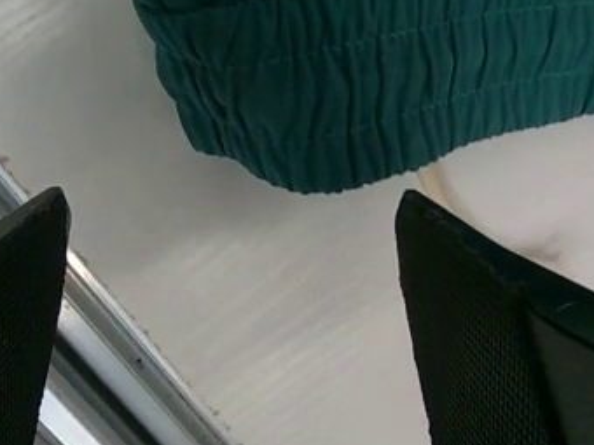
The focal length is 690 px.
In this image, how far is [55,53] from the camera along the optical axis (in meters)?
0.188

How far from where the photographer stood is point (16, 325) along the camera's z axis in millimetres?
107

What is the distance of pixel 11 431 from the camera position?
0.345 ft

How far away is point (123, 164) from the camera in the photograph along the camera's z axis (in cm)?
20.1

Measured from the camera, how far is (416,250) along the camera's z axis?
0.141 meters

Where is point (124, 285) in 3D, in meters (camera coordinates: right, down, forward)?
(-0.054, 0.019, 0.210)

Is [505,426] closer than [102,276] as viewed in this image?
Yes

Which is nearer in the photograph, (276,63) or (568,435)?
(568,435)

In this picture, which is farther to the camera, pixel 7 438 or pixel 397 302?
pixel 397 302

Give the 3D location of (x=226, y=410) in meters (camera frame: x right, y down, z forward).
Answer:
(-0.024, 0.063, 0.231)

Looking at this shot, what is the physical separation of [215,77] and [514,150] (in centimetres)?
12.1

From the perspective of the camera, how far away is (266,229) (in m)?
0.220

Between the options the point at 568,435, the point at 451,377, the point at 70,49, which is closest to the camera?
the point at 568,435

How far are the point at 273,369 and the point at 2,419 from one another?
0.137 metres

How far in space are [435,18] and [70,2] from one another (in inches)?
3.96

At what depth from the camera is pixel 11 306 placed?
0.342ft

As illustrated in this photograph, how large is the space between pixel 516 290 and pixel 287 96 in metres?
0.083

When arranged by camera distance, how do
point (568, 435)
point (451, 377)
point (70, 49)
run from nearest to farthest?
point (568, 435)
point (451, 377)
point (70, 49)

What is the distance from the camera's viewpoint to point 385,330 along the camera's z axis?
0.793 feet

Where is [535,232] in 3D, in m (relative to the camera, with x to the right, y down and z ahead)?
(0.083, 0.003, 0.249)

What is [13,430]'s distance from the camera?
0.106 m

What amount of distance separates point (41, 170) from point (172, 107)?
0.043m

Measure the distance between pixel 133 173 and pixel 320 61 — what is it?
7.2 centimetres
